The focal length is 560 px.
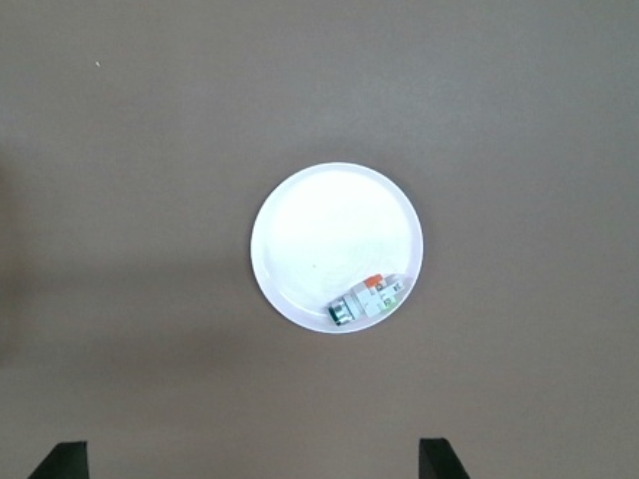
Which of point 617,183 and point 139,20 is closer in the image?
point 139,20

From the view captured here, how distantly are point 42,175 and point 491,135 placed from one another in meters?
0.492

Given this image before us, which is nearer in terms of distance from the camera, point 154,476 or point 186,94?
point 186,94

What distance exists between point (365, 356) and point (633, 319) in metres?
0.307

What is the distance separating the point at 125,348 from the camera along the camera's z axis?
0.624 meters

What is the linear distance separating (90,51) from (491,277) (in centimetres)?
50.2

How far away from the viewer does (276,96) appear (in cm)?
60.3

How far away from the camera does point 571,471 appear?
2.183 ft

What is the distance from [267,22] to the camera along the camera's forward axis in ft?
1.948

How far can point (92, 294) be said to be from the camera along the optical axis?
61.6cm

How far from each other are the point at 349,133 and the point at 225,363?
29.2 cm

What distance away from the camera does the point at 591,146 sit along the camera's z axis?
2.049ft

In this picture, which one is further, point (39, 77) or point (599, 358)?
point (599, 358)

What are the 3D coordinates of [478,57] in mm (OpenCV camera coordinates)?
(169, -195, 608)

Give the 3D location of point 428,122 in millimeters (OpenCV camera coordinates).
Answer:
(116, -127, 613)

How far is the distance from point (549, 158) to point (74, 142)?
51.8 centimetres

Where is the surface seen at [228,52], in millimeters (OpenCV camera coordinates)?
(-98, -199, 595)

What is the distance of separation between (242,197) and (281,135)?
80 mm

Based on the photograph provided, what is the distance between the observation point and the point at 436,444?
0.140 metres

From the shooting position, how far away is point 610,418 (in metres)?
0.660

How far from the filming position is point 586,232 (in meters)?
0.635
